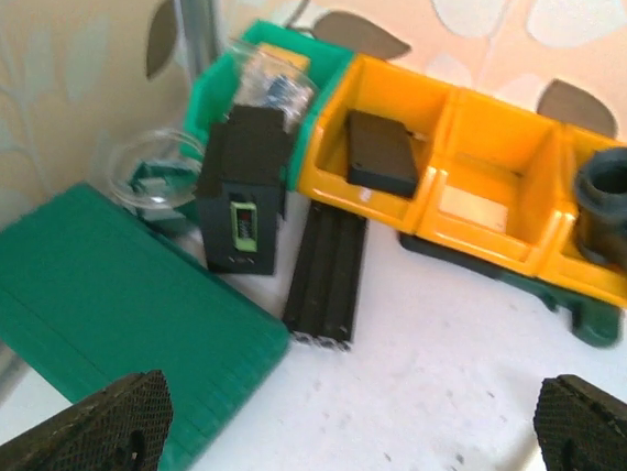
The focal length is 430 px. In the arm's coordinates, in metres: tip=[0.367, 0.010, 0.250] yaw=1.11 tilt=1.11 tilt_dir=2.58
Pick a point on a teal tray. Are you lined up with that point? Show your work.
Teal tray: at (101, 303)
Where the gripper would land, going straight down: below the picture
Gap right in the picture ≈ -0.150 m
Gap up in the picture ≈ 0.121 m
Picture right, in the arm's axes = (cos(yaw), sin(yaw)) = (cos(1.11), sin(1.11)) = (0.445, 0.896)
Picture up, in the arm's axes = (-sin(yaw), cos(yaw)) = (-0.896, 0.445)
Move = gap right × picture right + gap up × picture up = -0.150 × (0.445, 0.896) + 0.121 × (-0.896, 0.445) = (-0.175, -0.081) m
New position = tip + move = (0.367, 0.010) + (-0.175, -0.081) = (0.192, -0.071) m
Distance to move = √((-0.175)² + (-0.081)²) = 0.193 m
Lined up (within 0.02 m)? 0.193 ≥ 0.02, so no
